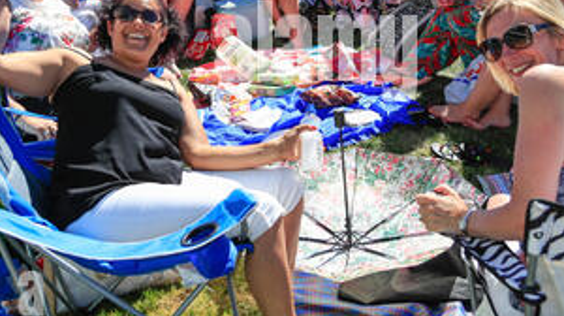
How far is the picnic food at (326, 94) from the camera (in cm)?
497.9
